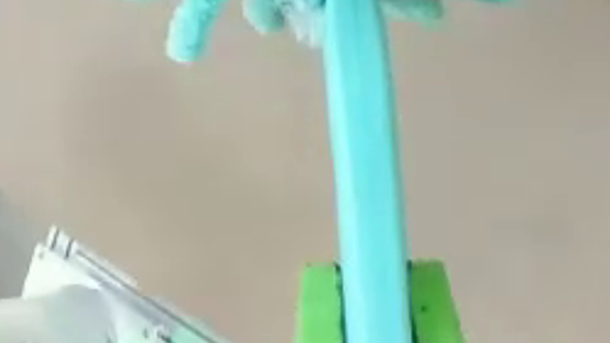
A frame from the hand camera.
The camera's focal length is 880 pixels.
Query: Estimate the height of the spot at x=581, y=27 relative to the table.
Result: 0.0 cm
